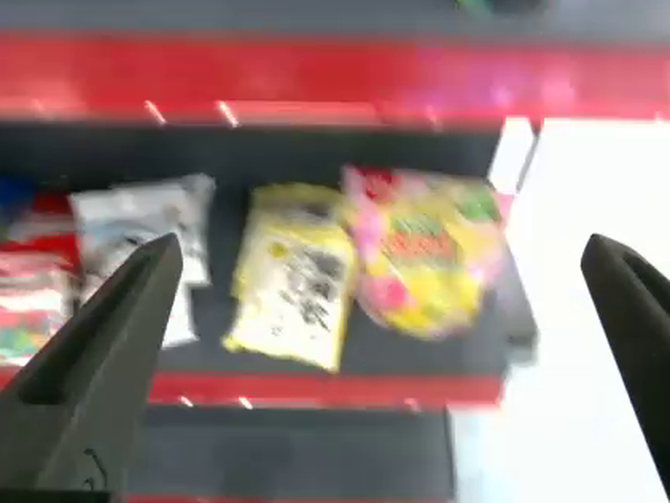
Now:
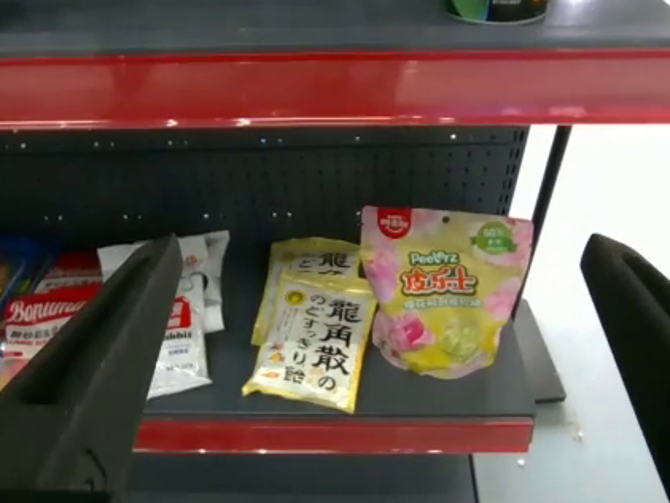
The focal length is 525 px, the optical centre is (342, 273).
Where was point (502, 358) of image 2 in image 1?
[480, 321]
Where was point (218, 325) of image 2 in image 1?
[204, 280]
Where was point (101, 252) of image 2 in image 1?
[76, 200]
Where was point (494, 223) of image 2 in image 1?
[477, 192]
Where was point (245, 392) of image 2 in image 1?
[228, 345]
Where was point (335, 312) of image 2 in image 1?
[317, 267]
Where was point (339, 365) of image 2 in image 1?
[320, 321]
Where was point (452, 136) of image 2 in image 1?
hidden
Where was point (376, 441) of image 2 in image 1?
[355, 394]
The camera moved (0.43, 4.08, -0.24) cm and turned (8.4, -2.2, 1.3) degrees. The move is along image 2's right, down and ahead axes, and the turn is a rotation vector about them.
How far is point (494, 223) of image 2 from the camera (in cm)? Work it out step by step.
Match in image 1: (477, 192)
Lens distortion: small
Without the rotation = (477, 192) rotated by (-8.4, 2.2, -1.3) degrees = (496, 266)
Disparity in y = 266 - 223 = 43 px
Pixels from centre = 266 - 273 = -7 px
Depth = (focal length * move down - pixels from centre * move ahead) / disparity = (525 * 4.08 - (-7) * (-0.24)) / 43 = (2142 - 1.68) / 43 = 2140.32 / 43 = 49.8 cm
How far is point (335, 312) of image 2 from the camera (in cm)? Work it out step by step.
Match in image 1: (317, 267)
Lens distortion: small
Without the rotation = (317, 267) rotated by (-8.4, 2.2, -1.3) degrees = (338, 345)
Disparity in y = 345 - 312 = 33 px
Pixels from centre = 345 - 273 = 72 px
Depth = (focal length * move down - pixels from centre * move ahead) / disparity = (525 * 4.08 - 72 * (-0.24)) / 33 = (2142 - (-17.28)) / 33 = 2159.28 / 33 = 65.4 cm
